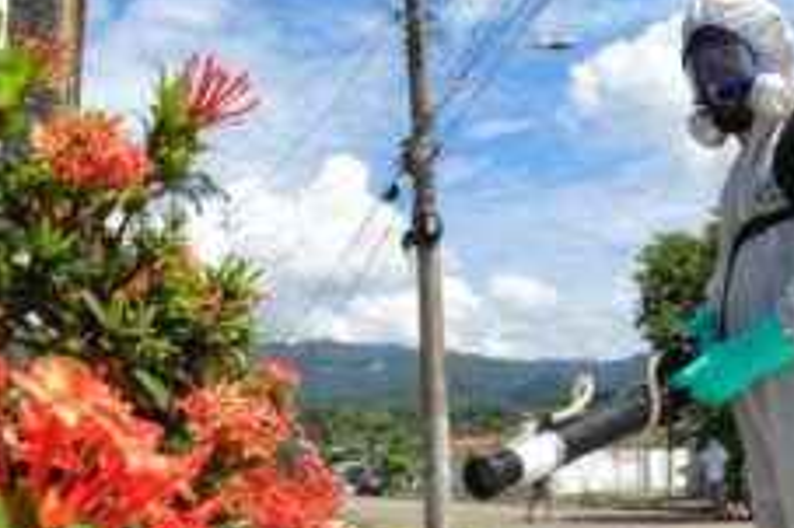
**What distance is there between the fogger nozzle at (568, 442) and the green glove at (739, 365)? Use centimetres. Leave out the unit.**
45.8

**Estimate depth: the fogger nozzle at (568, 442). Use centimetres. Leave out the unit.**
410.6

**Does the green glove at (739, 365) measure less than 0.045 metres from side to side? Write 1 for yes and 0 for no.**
0

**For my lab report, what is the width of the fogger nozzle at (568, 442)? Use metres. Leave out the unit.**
0.080

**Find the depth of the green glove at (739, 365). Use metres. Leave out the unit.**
3.774

